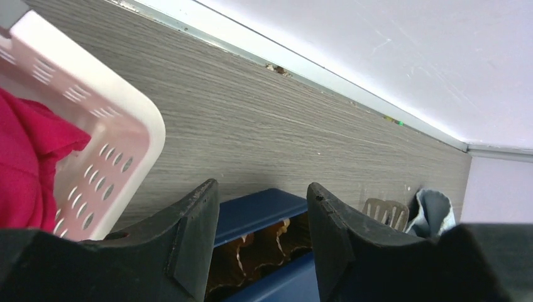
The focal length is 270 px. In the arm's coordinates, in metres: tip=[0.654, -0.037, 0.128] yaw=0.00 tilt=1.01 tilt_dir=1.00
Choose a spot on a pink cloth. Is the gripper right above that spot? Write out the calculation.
Pink cloth: pixel (39, 138)
Going straight down, the gripper lands at: (186, 167)
Offset right in the image ≈ -0.093 m
Offset up in the image ≈ 0.026 m
Image right, in the arm's axes = (cos(yaw), sin(yaw)) = (cos(0.00), sin(0.00)) = (1.000, 0.000)
Image up, in the arm's axes = (-sin(yaw), cos(yaw)) = (0.000, 1.000)
Move = offset right × image right + offset up × image up = -0.093 × (1.000, 0.000) + 0.026 × (0.000, 1.000) = (-0.093, 0.026) m
Target = tip + move = (0.654, -0.037) + (-0.093, 0.026) = (0.561, -0.011) m
Length of the move = √((-0.093)² + 0.026²) = 0.097 m
Lined up (within 0.02 m)? 0.097 ≥ 0.02, so no
